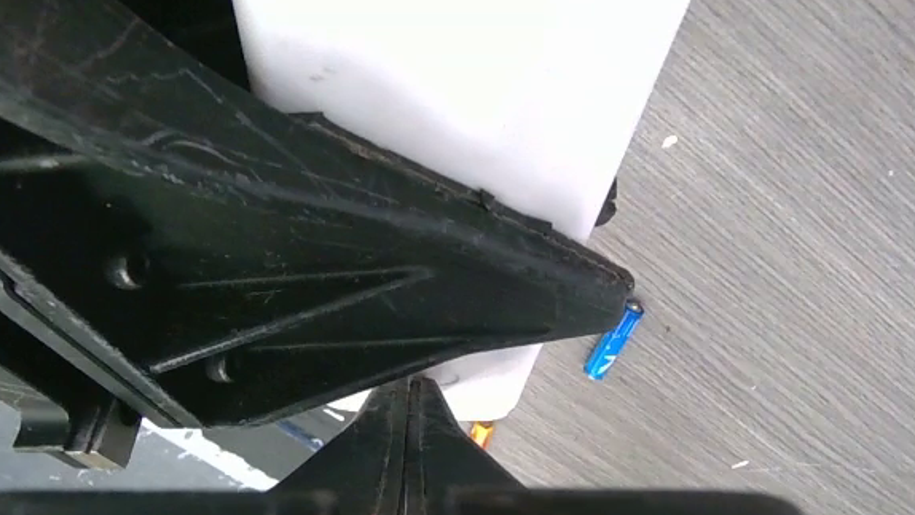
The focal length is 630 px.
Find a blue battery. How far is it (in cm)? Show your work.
Location: (609, 353)
Edges: (590, 377), (638, 302)
Apparent span = √((638 − 590)² + (377 − 302)²) = 89 px
Physical span ≈ 4.3 cm
Depth = focal length × physical span / apparent span = 630 × 4.3 / 89 = 30.4 cm
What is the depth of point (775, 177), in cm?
23.8
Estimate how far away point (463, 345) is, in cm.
11.2
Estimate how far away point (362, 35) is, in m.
0.073
